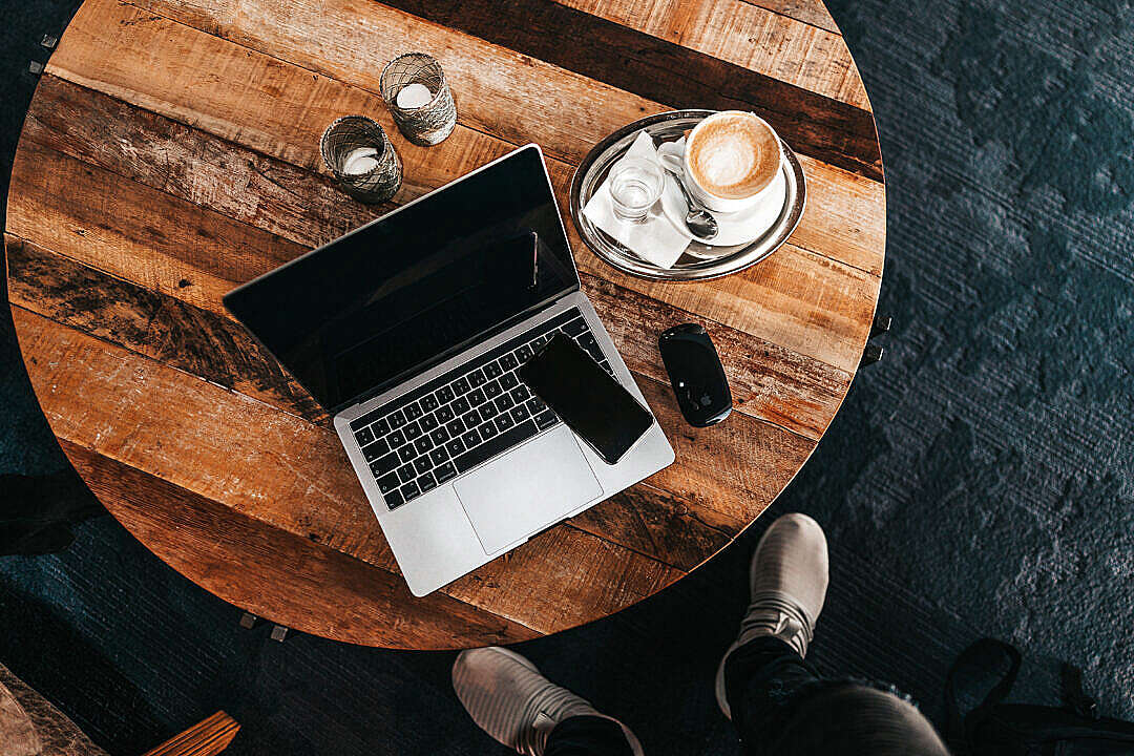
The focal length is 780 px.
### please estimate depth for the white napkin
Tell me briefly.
0.792 metres, roughly.

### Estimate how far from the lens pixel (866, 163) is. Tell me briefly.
0.827 metres or so.

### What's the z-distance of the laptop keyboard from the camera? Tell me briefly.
It's about 0.790 metres away.

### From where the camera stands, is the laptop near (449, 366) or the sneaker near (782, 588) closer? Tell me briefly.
Looks like the laptop.

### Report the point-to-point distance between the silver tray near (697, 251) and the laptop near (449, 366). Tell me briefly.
Straight line: 0.280 metres.

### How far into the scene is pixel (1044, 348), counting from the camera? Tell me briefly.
Its depth is about 1.284 metres.

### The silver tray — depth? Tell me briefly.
It's about 0.802 metres away.

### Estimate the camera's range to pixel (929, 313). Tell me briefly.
It's roughly 1.287 metres from the lens.

